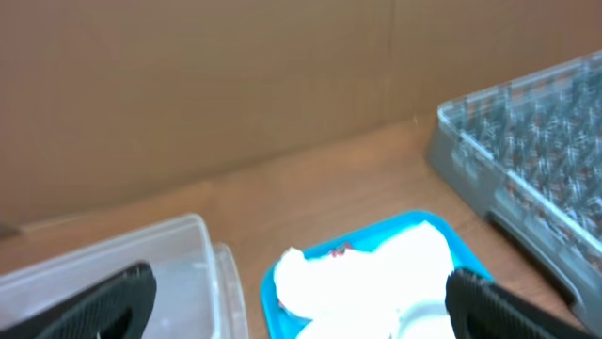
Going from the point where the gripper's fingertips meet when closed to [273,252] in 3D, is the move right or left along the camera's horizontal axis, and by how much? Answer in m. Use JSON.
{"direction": "left", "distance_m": 0.046}

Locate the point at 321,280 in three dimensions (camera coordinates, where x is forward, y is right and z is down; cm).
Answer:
(41.3, 2.6, 14.8)

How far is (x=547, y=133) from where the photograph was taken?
53.3cm

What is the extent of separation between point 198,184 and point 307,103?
272 mm

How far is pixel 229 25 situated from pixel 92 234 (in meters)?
0.451

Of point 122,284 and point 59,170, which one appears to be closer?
point 122,284

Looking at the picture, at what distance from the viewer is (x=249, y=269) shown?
1.574 feet

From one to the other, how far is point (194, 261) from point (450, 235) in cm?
39.9

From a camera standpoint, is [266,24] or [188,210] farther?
[188,210]

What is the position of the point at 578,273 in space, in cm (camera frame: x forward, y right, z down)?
(36.4, 33.3, 12.4)

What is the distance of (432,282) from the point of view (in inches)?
16.60

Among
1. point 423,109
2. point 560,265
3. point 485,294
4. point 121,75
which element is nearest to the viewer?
point 485,294

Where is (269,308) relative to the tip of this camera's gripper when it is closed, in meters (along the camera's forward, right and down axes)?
(0.327, -0.044, 0.157)

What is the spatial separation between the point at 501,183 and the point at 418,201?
13.2 cm

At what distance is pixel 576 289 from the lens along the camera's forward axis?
14.67 inches

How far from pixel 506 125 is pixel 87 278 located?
767 millimetres

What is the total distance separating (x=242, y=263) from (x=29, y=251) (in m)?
0.407

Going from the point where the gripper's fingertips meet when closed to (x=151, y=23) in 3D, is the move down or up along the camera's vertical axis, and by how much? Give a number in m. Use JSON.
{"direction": "up", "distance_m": 0.229}

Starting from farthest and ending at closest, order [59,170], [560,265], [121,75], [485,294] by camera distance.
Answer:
[59,170] > [121,75] > [560,265] > [485,294]

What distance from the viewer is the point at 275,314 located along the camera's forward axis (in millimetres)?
423

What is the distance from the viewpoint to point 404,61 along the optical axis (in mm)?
563

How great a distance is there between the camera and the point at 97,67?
421mm

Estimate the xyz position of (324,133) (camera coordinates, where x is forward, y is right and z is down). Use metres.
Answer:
(0.630, 0.045, -0.077)

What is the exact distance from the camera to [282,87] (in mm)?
526

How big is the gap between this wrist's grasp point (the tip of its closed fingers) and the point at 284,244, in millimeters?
418

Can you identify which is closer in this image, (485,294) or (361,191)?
(485,294)

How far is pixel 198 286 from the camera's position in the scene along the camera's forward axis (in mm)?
455
